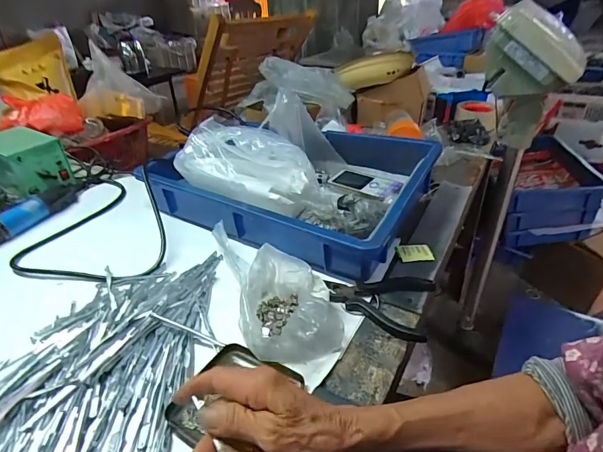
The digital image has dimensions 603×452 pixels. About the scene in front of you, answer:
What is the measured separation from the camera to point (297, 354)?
37.0 cm

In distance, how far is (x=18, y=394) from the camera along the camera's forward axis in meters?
0.361

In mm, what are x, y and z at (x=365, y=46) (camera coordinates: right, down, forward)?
(275, -775, 1650)

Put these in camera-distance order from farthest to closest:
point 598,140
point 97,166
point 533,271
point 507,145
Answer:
point 598,140
point 533,271
point 97,166
point 507,145

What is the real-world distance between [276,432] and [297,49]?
1.759 m

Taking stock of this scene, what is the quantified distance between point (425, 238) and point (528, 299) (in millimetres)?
1023

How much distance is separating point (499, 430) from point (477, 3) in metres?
1.541

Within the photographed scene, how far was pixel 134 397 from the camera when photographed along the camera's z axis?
1.161ft

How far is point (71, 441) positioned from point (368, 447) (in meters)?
0.251

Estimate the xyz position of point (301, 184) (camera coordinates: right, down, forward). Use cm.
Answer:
(0.0, -6.1, 56.9)

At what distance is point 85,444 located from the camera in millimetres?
320

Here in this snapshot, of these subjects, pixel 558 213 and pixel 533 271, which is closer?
pixel 558 213

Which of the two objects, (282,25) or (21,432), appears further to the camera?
(282,25)

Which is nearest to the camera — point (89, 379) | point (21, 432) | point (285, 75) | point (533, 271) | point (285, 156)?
point (21, 432)

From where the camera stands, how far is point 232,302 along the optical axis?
517mm

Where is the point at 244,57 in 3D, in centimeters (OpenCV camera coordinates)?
(-22.6, -67.3, 153.0)

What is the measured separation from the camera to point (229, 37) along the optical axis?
1.580 metres

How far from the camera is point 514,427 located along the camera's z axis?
29.5 centimetres

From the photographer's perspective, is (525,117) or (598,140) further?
(598,140)

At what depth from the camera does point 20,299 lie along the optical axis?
0.555 meters

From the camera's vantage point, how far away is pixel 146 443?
0.323m

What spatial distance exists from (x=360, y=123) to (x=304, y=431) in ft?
2.780

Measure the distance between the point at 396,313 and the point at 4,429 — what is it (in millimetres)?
400
